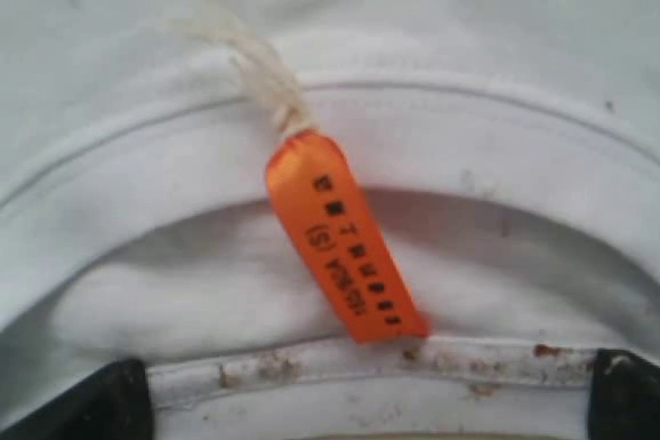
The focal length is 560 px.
- From the wrist cam's point of view, where is the orange tag located at (318, 200) relative to the gripper's aim, horizontally and vertically? Tell me briefly.
- About 0.9 cm to the left and 4.8 cm up.
